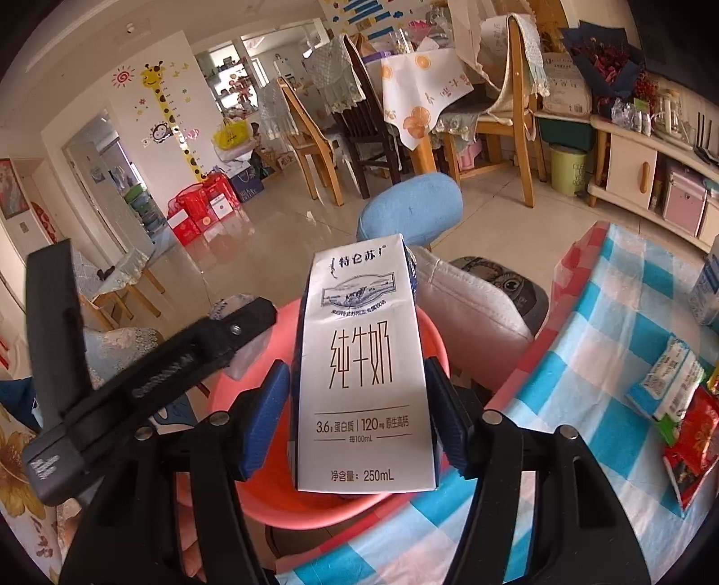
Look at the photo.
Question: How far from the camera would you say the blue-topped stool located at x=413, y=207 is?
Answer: From the viewpoint of this photo, the blue-topped stool located at x=413, y=207 is 19.4 inches away.

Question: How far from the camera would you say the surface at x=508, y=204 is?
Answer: From the viewpoint of this photo, the surface at x=508, y=204 is 45.2 inches away.

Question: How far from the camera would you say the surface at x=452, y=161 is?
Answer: From the viewpoint of this photo, the surface at x=452, y=161 is 48.7 inches away.

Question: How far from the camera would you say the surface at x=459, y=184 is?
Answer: From the viewpoint of this photo, the surface at x=459, y=184 is 52.2 inches away.

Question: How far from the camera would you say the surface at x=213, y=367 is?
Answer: From the viewpoint of this photo, the surface at x=213, y=367 is 3.7 inches away.

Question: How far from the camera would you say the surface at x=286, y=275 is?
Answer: From the viewpoint of this photo, the surface at x=286, y=275 is 52.8 inches away.

